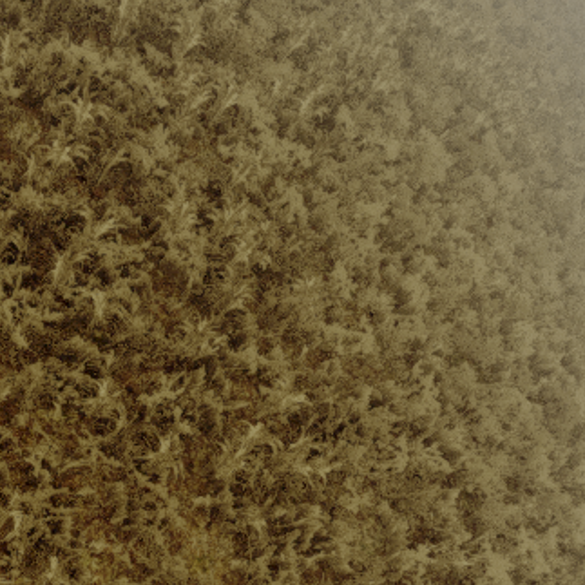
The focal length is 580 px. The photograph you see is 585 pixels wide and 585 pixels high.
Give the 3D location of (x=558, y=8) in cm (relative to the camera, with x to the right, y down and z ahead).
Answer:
(774, -819, 1612)

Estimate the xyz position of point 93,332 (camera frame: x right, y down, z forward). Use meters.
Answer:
(-1.79, 0.39, 5.75)

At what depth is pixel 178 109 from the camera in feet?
23.3

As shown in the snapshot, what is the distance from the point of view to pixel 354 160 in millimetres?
8099

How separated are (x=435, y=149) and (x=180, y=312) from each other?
515 centimetres

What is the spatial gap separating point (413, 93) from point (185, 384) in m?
7.36

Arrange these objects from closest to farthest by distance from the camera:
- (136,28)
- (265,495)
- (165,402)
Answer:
(165,402), (265,495), (136,28)

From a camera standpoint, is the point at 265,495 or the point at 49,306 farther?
the point at 265,495

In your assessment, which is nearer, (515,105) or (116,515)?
(116,515)

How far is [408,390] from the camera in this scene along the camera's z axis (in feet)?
23.1

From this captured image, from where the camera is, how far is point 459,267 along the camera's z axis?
855 cm

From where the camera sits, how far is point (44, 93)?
645cm

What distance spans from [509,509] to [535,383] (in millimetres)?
2834

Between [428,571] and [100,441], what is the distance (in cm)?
387

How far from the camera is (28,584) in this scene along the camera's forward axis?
4.62 meters

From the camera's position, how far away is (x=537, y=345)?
8.80 m

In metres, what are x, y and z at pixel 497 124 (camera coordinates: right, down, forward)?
(4.11, -3.34, 11.18)

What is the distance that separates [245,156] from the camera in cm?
683

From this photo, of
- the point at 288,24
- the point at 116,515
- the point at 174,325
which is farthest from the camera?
the point at 288,24

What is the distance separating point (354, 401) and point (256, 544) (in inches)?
74.6

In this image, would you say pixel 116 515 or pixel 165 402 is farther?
pixel 165 402

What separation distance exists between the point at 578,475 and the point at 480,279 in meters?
3.21

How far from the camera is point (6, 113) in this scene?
617 centimetres
